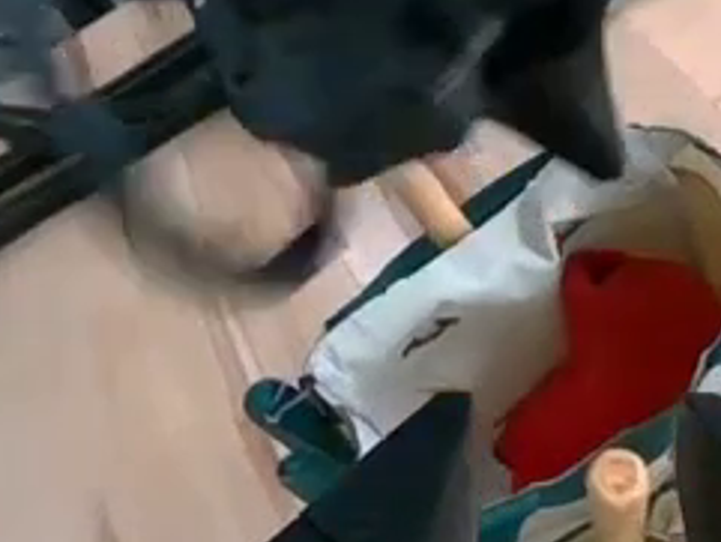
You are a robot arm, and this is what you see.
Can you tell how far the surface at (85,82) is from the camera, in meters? 0.787m
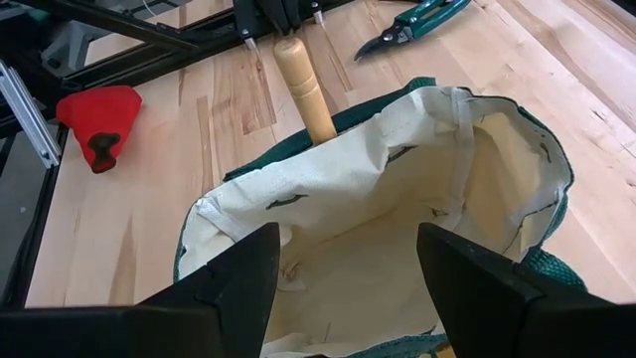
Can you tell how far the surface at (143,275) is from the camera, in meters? 0.331m
